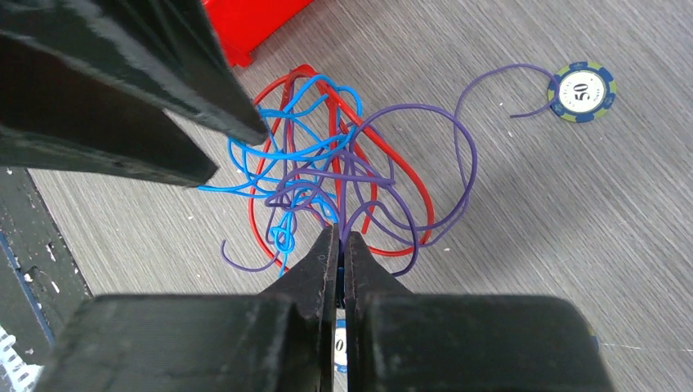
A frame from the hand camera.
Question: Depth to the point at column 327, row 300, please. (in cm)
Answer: 7.8 cm

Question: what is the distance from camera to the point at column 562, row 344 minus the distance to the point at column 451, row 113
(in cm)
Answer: -22.1 cm

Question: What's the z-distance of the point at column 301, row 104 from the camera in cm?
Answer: 28.0 cm

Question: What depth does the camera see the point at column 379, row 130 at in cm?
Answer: 26.4 cm

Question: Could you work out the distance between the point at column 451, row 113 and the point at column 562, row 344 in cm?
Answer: 23.9 cm

